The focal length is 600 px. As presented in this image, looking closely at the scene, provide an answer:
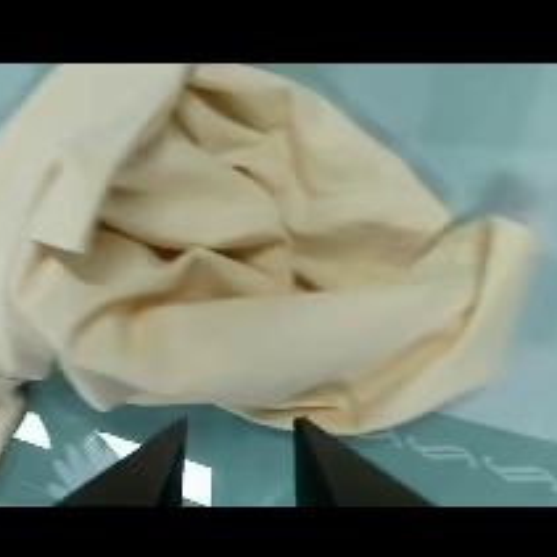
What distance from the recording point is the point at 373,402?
11.48 inches

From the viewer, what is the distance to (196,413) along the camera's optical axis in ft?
1.127

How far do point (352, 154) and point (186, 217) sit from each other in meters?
0.081

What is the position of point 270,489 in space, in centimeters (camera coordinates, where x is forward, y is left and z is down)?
(32.9, 0.4, 11.7)

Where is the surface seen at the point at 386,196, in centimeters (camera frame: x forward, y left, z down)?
(27.4, -4.8, -3.6)

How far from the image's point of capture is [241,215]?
0.287 meters

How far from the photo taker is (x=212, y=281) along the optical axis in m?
0.287

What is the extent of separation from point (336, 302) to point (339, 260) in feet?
0.071

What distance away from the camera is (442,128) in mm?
260

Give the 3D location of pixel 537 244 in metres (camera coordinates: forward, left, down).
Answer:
(0.251, -0.103, -0.013)

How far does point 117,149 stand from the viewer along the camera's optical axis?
0.274m

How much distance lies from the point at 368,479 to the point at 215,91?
0.656 ft

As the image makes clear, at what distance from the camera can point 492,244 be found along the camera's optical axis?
0.258 m

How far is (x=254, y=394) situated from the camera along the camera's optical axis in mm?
280

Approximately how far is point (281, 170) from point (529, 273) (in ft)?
0.384

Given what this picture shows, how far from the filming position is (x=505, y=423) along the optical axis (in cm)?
26.8

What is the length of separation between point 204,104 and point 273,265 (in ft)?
0.269

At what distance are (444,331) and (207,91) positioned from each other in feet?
0.504
